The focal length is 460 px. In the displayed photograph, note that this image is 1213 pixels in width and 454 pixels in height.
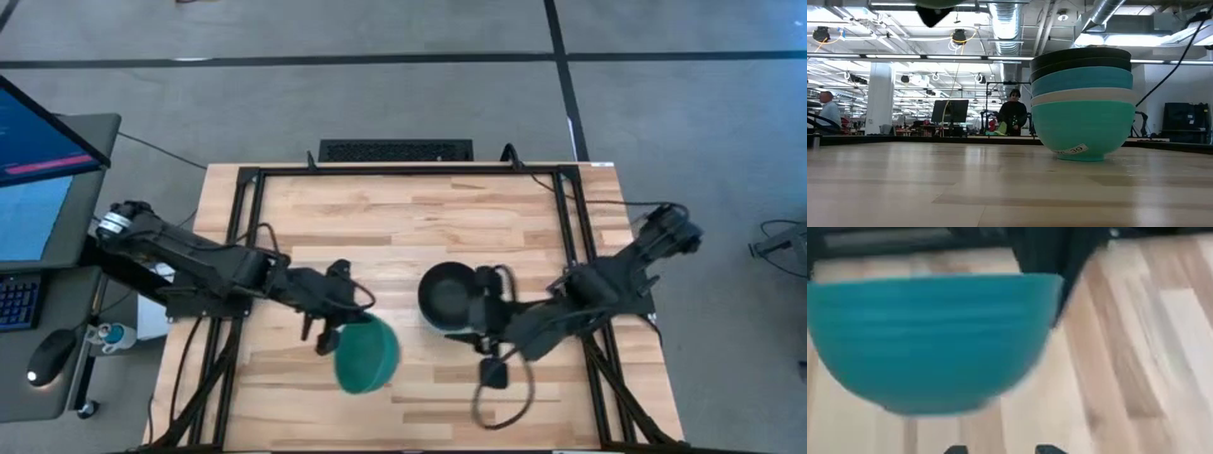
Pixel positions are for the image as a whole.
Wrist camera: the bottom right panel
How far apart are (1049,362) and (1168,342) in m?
0.143

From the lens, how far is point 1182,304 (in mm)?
607

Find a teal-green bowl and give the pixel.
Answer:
(925, 338)

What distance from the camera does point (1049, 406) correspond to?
500mm

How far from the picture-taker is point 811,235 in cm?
60.5

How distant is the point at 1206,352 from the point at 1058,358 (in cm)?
17.0

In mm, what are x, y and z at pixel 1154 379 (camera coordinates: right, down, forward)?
(157, 45, 530)

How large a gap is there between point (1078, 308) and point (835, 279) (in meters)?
0.323

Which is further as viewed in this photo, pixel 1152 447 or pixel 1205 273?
pixel 1205 273

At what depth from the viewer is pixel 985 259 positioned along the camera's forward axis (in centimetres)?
64.9

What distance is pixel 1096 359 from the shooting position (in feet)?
1.785

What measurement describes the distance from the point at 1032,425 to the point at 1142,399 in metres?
0.124

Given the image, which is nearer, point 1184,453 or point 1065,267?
point 1065,267

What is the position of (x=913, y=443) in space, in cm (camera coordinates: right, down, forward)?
(-10.0, 10.6, 46.1)

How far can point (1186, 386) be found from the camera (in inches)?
20.73

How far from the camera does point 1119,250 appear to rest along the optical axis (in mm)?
669

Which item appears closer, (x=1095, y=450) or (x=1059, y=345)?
(x=1095, y=450)

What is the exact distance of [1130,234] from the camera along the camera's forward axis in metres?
0.693
